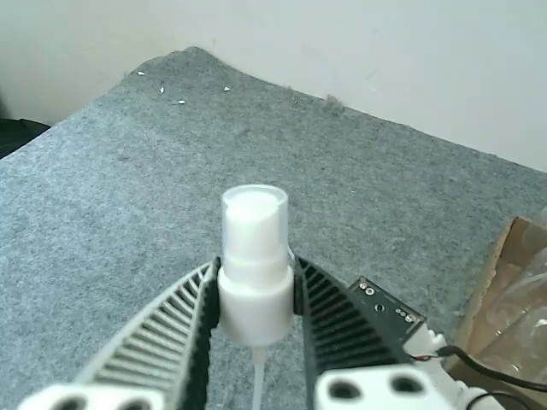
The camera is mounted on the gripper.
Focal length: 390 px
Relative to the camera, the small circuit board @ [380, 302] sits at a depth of 19 centimetres.
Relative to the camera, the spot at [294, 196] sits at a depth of 42 centimetres.
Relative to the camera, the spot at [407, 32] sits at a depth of 43 centimetres.
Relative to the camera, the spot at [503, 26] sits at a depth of 38 centimetres.
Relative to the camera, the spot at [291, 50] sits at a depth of 52 centimetres.
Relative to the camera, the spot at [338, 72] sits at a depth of 51 centimetres.
